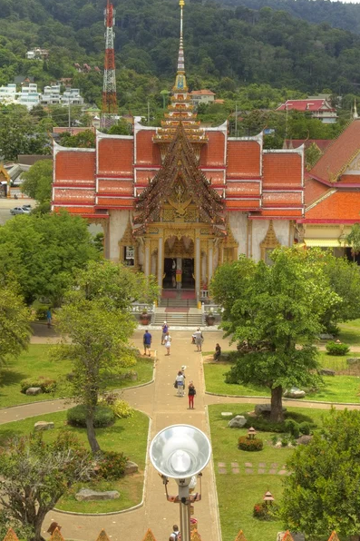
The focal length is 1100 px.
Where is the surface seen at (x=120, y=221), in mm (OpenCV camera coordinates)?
(-3430, -2832, 63280)

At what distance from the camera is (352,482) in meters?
25.8

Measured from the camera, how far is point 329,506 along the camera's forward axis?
25.6m

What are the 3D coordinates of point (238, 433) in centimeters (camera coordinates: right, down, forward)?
(200, 553, 3750)

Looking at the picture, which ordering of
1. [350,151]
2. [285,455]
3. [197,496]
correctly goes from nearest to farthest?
1. [197,496]
2. [285,455]
3. [350,151]

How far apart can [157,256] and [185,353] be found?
11.3 metres

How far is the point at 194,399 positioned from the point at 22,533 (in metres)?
17.0

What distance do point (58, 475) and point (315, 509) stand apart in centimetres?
620

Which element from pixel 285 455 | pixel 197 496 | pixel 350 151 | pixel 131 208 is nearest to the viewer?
pixel 197 496

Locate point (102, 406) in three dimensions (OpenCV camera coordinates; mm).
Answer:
(-2732, 4749, 38686)

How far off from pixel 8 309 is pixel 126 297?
7217mm

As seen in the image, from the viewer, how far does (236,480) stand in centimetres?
3278

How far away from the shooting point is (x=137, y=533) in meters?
28.7

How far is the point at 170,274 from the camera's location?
63094 mm

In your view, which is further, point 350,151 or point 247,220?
point 350,151

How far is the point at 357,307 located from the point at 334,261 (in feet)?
10.1

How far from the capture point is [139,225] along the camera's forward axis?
6056 centimetres

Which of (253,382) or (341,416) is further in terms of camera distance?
(253,382)

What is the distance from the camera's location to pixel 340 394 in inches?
1695

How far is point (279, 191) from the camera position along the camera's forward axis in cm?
6356

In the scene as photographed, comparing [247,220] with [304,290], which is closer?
[304,290]

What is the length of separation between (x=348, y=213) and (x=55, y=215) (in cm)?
2207

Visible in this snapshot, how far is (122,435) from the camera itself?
37.2m
